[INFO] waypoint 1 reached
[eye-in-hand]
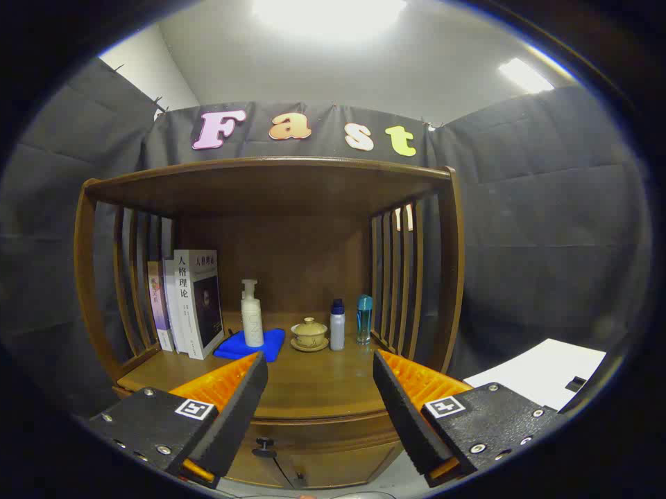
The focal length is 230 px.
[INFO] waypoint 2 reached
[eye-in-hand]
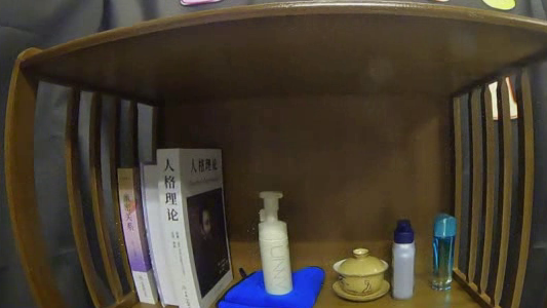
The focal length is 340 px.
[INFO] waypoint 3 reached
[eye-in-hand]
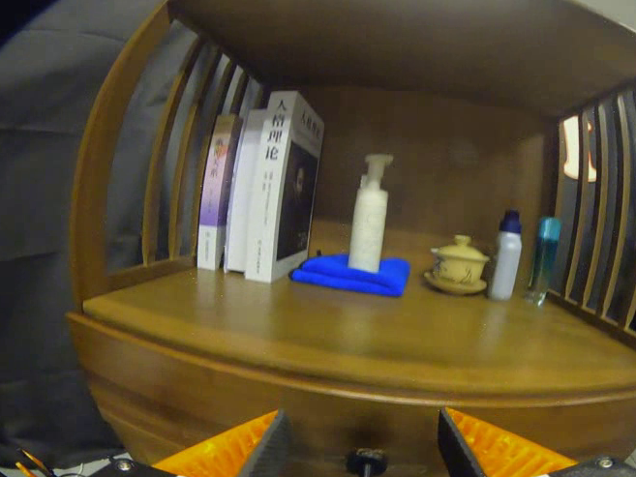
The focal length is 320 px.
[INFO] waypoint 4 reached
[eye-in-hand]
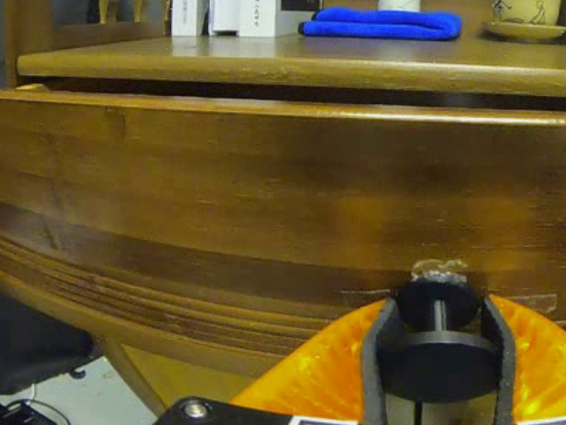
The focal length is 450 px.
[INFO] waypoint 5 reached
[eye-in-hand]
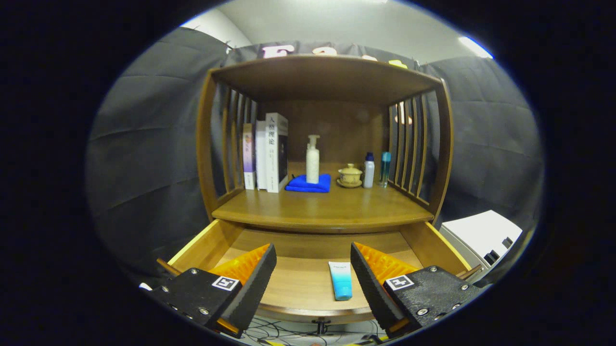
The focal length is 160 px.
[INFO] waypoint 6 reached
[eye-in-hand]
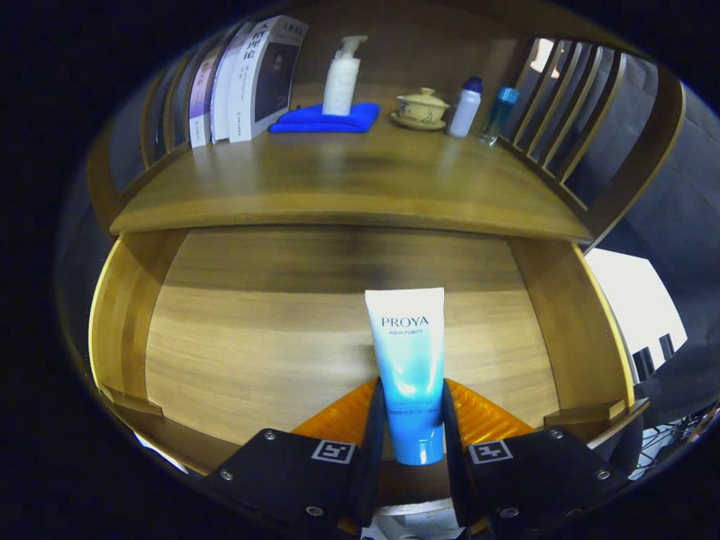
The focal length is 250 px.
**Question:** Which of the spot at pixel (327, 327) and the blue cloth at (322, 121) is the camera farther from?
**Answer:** The blue cloth at (322, 121).

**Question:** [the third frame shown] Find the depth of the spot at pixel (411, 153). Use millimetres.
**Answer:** Approximately 494 millimeters.

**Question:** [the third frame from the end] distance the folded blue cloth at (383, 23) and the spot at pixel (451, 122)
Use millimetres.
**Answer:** Approximately 271 millimeters.

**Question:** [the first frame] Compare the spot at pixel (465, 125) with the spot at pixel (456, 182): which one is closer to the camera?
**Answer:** The spot at pixel (456, 182).

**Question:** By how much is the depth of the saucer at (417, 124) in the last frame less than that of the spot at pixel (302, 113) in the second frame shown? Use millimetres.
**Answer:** 285 millimeters.

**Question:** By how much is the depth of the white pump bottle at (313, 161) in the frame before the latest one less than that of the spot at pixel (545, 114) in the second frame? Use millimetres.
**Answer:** 298 millimeters.

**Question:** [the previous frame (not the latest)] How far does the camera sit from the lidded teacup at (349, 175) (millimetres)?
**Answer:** Approximately 503 millimeters.

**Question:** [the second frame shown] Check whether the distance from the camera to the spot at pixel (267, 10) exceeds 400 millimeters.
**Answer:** No.

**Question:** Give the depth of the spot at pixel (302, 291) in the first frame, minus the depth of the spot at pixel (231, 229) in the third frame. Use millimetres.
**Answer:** 189 millimeters.

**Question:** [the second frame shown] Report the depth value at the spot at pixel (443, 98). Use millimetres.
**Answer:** Approximately 534 millimeters.

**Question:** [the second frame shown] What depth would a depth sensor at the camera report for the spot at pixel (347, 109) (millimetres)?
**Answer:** Approximately 566 millimeters.

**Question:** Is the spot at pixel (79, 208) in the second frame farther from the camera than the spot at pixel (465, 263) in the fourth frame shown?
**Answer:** Yes.

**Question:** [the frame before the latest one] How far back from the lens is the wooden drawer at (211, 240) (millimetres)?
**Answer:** Approximately 262 millimeters.

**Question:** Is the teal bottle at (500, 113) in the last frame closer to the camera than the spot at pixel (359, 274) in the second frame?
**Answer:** Yes.

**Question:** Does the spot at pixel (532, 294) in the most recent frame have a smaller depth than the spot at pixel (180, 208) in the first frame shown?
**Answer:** Yes.

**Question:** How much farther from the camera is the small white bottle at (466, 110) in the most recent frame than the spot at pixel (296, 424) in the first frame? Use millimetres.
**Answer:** 44 millimeters.

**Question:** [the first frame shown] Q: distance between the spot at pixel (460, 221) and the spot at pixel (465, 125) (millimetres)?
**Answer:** Approximately 1236 millimeters.

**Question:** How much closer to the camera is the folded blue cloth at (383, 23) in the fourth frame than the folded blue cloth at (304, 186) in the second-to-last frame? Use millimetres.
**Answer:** 141 millimeters.

